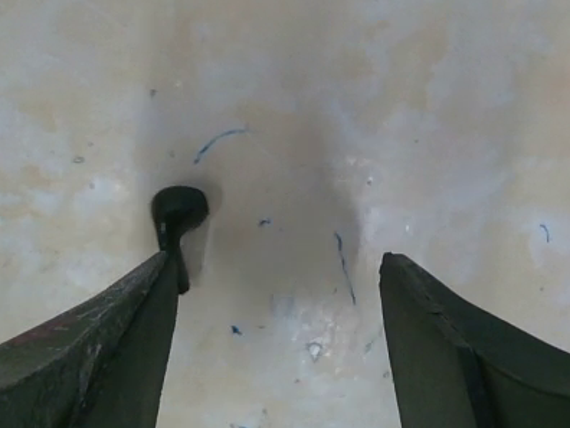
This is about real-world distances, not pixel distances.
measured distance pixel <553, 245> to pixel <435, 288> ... 9 cm
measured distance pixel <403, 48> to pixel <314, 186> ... 5 cm
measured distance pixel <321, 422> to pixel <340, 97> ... 11 cm
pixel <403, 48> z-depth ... 16 cm
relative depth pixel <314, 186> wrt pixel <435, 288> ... 5 cm
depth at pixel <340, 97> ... 16 cm
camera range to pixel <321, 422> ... 19 cm
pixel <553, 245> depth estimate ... 18 cm
